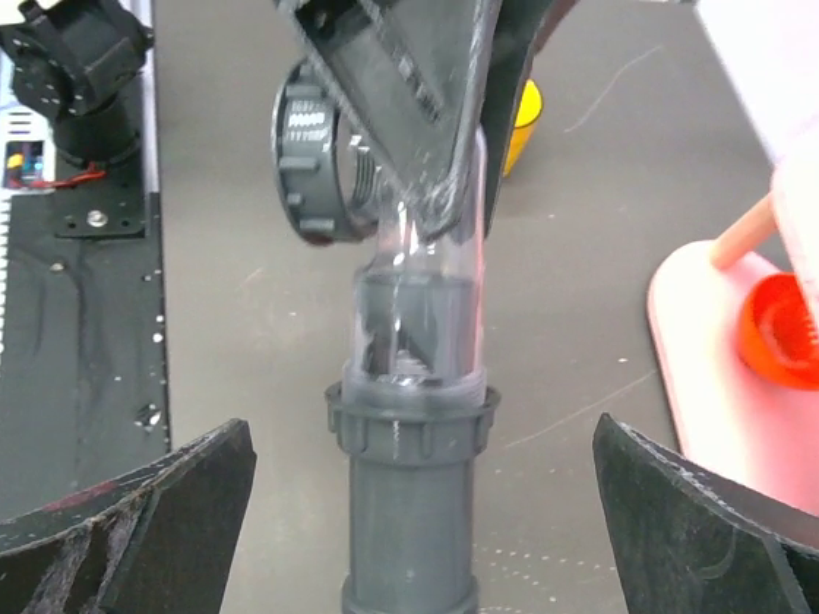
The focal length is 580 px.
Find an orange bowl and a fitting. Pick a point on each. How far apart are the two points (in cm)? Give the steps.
Orange bowl: pixel (784, 329), depth ≈ 52.2 cm
Fitting: pixel (413, 543), depth ≈ 20.7 cm
Gap in the image plane ≈ 33.9 cm
Depth gap = 52.2 − 20.7 = 31.5 cm
Straight-line distance = √(gap in the image plane² + depth gap²) = √(33.9² + 31.5²) = 46.3 cm
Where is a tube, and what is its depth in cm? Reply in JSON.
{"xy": [413, 293], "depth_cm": 19.4}
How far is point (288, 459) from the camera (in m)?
0.45
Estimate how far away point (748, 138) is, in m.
0.72
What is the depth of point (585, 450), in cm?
50.5
